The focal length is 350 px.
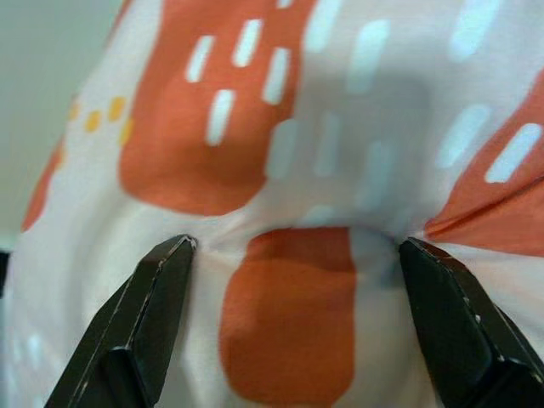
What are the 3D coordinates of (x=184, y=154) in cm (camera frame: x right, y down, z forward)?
(-2.7, -1.5, 10.8)

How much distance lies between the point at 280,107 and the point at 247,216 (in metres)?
0.033

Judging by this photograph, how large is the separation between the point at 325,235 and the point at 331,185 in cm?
1.5

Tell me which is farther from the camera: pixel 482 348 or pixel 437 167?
pixel 437 167

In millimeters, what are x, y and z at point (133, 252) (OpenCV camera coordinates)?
(-46, 17, 115)

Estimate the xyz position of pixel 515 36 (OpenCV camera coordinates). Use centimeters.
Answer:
(5.3, -3.6, 7.5)

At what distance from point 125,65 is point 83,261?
0.068m

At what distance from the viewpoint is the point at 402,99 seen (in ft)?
0.272

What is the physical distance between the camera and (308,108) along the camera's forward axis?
0.094 meters

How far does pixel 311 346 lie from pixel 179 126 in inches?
3.03

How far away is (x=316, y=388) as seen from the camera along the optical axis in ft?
0.295

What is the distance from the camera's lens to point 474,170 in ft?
0.293

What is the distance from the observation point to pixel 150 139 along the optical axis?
0.370ft

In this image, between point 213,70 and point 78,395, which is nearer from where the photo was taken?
point 78,395

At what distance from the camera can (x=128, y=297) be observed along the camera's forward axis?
7.8 centimetres

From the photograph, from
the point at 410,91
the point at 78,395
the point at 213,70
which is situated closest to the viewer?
the point at 78,395

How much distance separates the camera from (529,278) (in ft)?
0.300

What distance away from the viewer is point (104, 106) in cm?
12.0

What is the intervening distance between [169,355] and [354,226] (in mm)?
62

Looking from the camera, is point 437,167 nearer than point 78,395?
No

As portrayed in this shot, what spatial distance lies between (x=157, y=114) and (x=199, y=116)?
0.66 inches

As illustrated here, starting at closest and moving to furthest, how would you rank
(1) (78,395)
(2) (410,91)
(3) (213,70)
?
(1) (78,395), (2) (410,91), (3) (213,70)

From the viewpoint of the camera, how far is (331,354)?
0.093 metres
